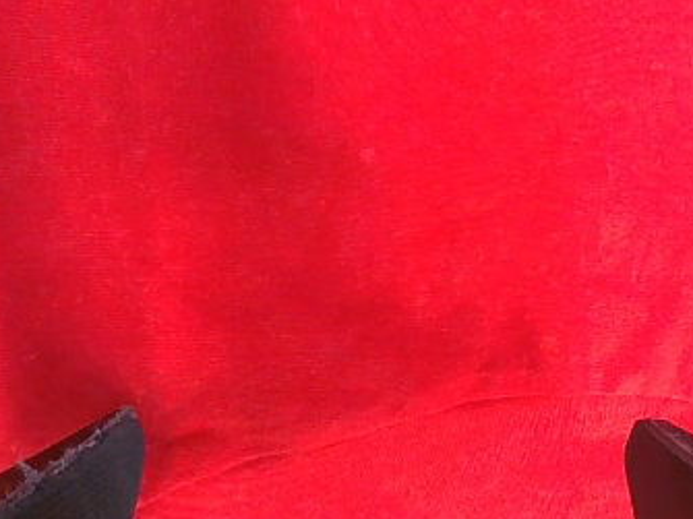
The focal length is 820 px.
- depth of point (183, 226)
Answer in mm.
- 144 mm
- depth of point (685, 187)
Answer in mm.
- 162 mm
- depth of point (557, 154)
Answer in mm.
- 154 mm
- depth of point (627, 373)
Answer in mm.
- 174 mm
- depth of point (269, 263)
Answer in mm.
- 149 mm
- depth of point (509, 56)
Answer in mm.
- 146 mm
